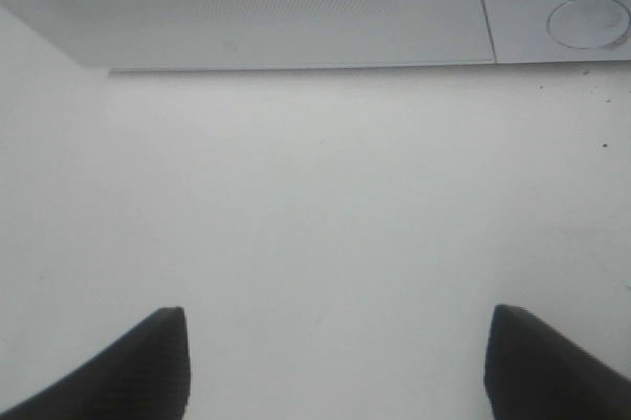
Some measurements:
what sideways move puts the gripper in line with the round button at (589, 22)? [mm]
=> From here, 126 mm to the right.
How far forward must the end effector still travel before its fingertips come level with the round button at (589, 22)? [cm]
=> The round button at (589, 22) is 16.6 cm ahead.
